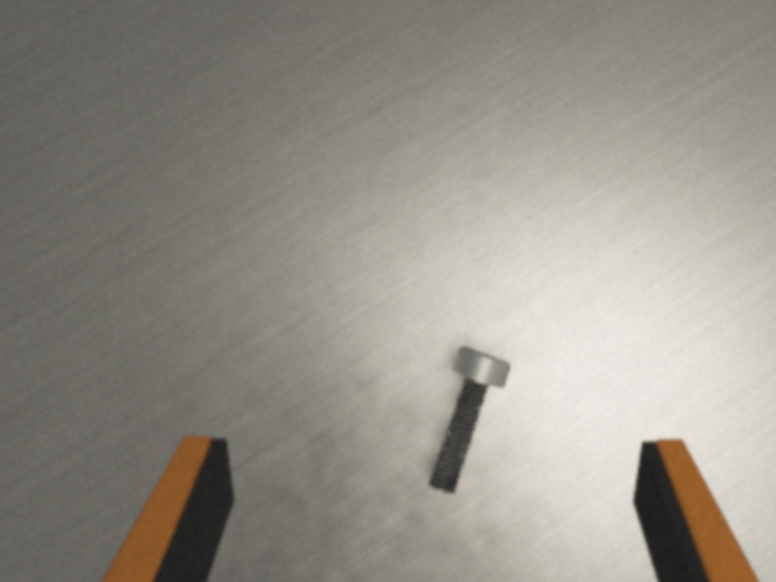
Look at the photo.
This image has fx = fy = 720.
Need the left-right offset of pixel (358, 567) wrt the fingertips. No need to be exact. Answer in a sentence. -> The lateral shift required before the jaws line up with pixel (358, 567) is 2 cm left.
How much must you move, and which ways, to put your fingers on pixel (108, 501)? No need to be exact. Answer in a sentence. -> To land the fingertips on pixel (108, 501), translate the gripper 9 cm left, 7 cm down and 6 cm forward.
How much should the hand move up or down, in its own frame, to line up with pixel (358, 567)? No need to be exact. Answer in a sentence. -> Aligning the fingers with pixel (358, 567), as seen in the wrist camera, takes a vertical move of 8 cm down.
L/R offset to pixel (605, 477) from the tips? No need to be exact. Answer in a sentence. -> The left-right offset of pixel (605, 477) with respect to the end effector is 5 cm right.
Is the bolt at (466, 413) at a distance of less than 3 cm from the tips of the gripper fingers? -> no
Where does pixel (605, 477) lie vertically with respect to the gripper's line of approach, according to the wrist camera? No need to be exact. Answer in a sentence. -> The tool-frame vertical offset from the gripper line to pixel (605, 477) comes out to 6 cm down.
